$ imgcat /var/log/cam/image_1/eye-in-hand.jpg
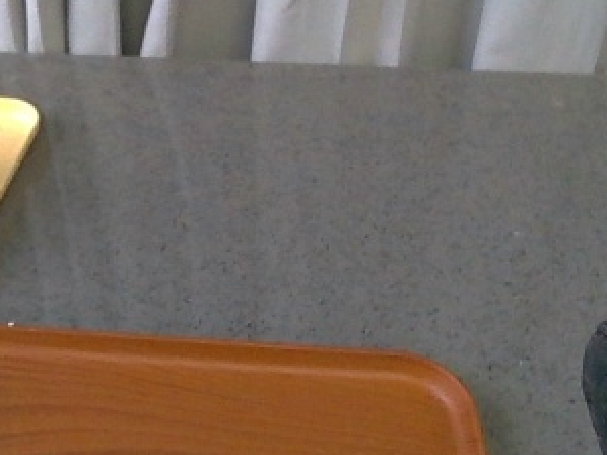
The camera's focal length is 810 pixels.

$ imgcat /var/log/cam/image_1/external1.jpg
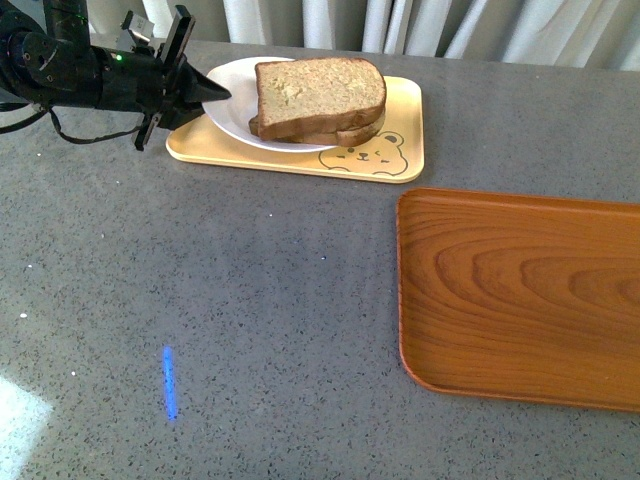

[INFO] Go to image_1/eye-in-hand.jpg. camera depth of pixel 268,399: 39.5 cm
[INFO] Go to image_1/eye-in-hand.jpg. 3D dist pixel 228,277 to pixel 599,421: 36.8 cm
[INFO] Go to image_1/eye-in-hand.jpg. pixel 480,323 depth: 45.2 cm
